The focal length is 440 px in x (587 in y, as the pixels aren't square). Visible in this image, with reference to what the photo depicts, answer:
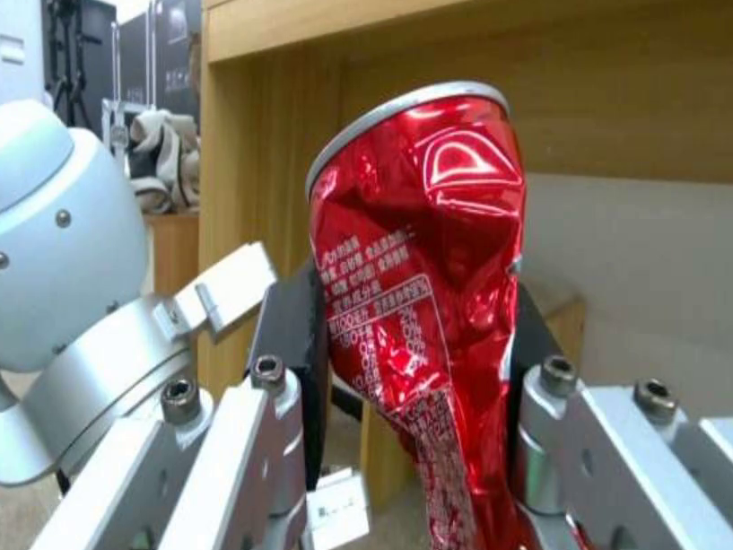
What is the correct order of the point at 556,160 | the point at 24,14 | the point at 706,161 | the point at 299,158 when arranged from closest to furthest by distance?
the point at 706,161, the point at 556,160, the point at 299,158, the point at 24,14

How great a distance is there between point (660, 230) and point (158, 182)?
1.070 metres

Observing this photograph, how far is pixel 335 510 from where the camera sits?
34.3 centimetres

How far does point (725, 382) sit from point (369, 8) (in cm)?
72.5

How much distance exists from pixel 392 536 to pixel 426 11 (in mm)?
742

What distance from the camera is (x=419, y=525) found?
0.928 m

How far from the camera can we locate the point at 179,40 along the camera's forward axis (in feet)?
8.886

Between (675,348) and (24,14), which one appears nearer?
(675,348)

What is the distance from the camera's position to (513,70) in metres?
0.868

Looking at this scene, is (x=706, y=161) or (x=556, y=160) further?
(x=556, y=160)

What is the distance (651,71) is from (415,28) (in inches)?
15.55

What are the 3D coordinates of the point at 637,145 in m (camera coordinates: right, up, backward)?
(0.448, 0.161, -0.747)

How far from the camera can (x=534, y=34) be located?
0.834 metres

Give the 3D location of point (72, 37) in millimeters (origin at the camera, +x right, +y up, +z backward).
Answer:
(-1700, 1030, -2469)

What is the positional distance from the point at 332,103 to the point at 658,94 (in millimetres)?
692

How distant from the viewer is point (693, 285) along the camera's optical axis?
76.4 cm

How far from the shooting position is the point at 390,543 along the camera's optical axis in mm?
884

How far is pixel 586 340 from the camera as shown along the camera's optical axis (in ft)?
2.891

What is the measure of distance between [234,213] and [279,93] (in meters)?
0.235

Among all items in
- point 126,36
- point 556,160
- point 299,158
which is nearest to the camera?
point 556,160

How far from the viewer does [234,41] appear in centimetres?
80.9

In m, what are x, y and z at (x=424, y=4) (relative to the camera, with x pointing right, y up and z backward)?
(0.071, 0.248, -0.544)

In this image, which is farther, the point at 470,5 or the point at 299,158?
the point at 299,158
